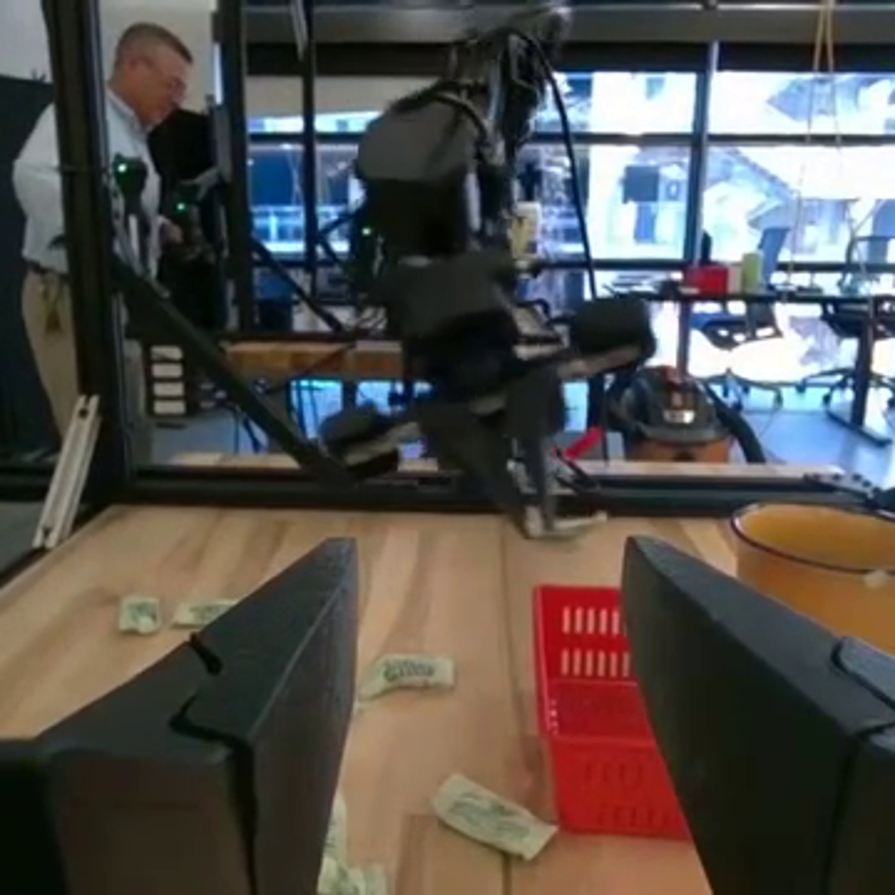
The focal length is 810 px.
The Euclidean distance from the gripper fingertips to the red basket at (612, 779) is 10.5 inches.
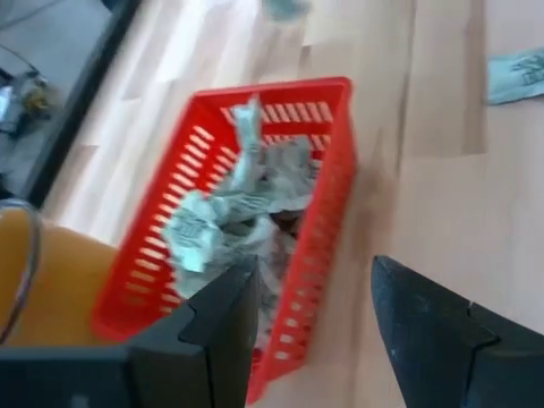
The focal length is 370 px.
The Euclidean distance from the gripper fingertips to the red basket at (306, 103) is 4.7 inches.
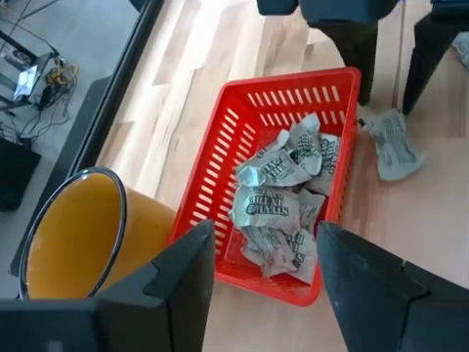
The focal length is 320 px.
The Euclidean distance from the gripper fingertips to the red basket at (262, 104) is 6.8 inches.
